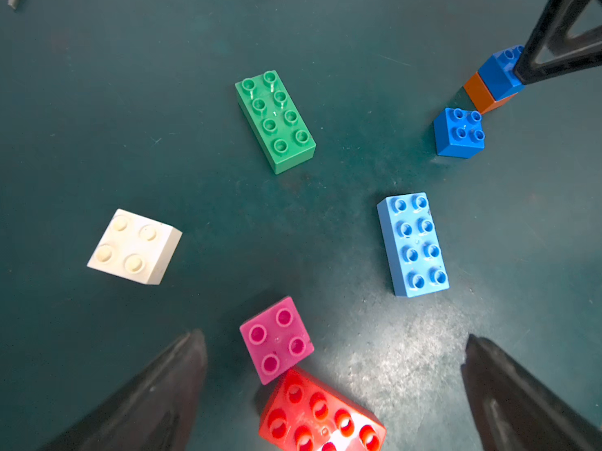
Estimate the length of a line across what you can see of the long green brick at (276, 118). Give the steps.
Actual span ≈ 3.3 cm
Edges: (253, 131), (296, 108)
Apparent span = √((296 - 253)² + (131 - 108)²) = 49 px
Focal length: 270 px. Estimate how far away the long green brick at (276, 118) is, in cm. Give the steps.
Depth = focal length × actual span / apparent span = 270 × 3.3 / 49 = 18.2 cm
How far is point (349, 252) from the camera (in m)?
0.191
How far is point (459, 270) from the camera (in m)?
0.203
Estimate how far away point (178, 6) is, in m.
0.217
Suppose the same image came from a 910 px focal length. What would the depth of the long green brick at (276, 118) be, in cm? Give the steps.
Depth = focal length × actual span / apparent span = 910 × 3.3 / 49 = 61.3 cm
